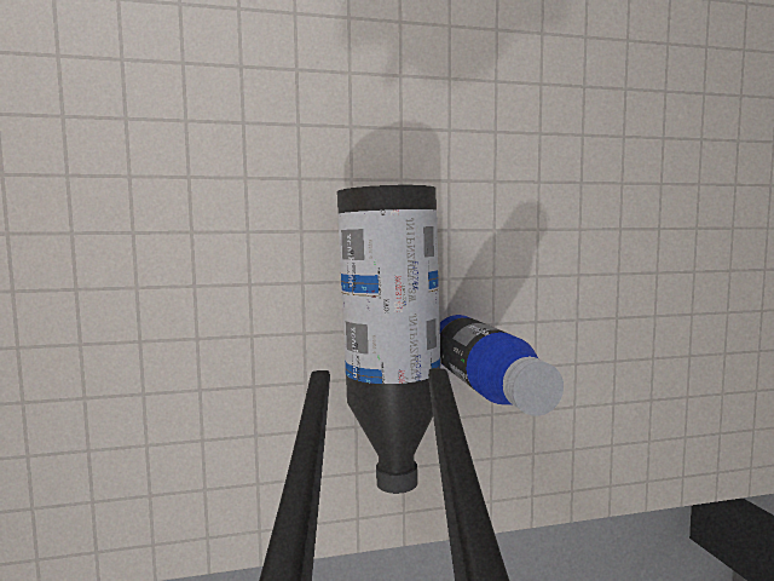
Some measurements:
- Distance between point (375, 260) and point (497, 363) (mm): 96 mm
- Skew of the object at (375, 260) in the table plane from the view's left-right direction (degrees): 88°
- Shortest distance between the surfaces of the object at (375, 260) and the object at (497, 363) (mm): 5 mm
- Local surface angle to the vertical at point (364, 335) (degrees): 46°
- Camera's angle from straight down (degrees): 13°
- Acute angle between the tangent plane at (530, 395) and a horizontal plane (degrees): 0°
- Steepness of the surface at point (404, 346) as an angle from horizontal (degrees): 2°
